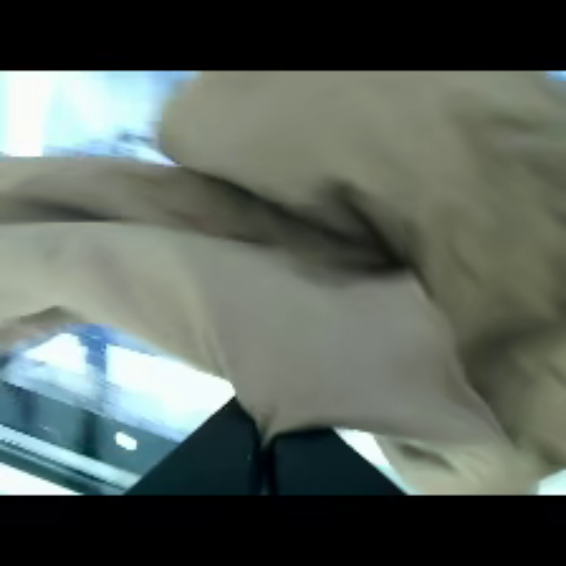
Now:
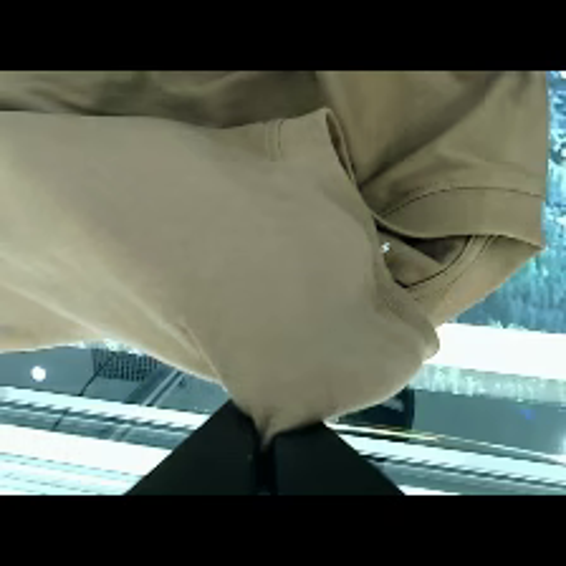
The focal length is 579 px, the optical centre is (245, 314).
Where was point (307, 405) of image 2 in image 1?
moved
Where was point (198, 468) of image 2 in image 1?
on the gripper
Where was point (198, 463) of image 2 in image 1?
on the gripper
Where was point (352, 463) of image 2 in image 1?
on the gripper
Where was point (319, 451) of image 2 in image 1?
on the gripper
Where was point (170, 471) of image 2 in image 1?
on the gripper
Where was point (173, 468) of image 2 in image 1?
on the gripper
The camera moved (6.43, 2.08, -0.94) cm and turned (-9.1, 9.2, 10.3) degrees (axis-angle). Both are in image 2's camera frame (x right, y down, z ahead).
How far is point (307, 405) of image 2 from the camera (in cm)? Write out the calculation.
Same point in image 1: it moved, so can't triangulate
Depth ≈ 14.1 cm
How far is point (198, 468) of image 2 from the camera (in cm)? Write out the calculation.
Same point in image 1: it moves with the camera, so can't triangulate
Depth ≈ 10.9 cm
